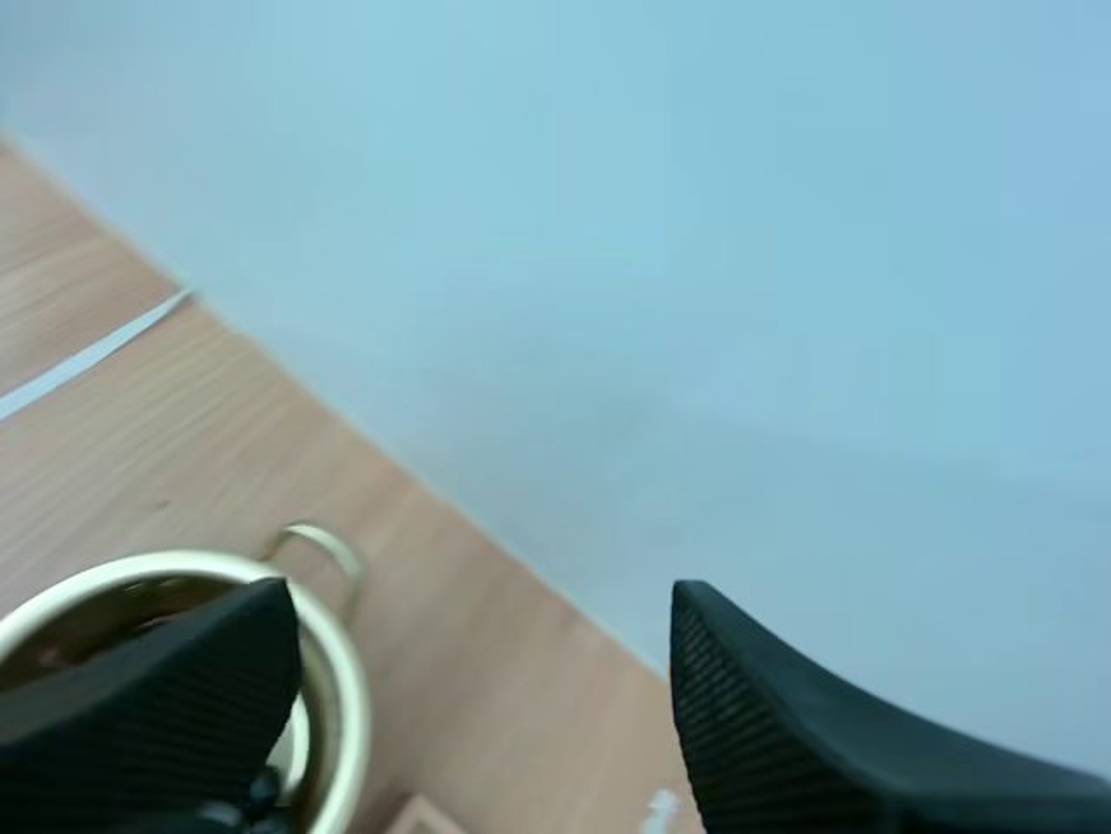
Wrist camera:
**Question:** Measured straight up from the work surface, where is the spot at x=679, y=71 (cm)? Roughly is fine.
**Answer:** 33 centimetres

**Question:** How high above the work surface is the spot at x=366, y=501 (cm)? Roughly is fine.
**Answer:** 0 centimetres

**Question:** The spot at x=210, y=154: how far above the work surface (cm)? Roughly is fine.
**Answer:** 16 centimetres

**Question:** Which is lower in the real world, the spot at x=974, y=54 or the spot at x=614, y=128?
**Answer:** the spot at x=614, y=128

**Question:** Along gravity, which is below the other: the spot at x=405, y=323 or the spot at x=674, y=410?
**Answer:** the spot at x=405, y=323

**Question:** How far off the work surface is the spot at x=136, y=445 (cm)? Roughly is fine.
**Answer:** 0 centimetres

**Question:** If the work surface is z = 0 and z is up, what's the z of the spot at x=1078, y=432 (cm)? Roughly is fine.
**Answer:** 31 centimetres

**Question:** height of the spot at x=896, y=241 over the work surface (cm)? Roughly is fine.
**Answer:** 33 centimetres

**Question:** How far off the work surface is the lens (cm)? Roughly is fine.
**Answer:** 42 centimetres

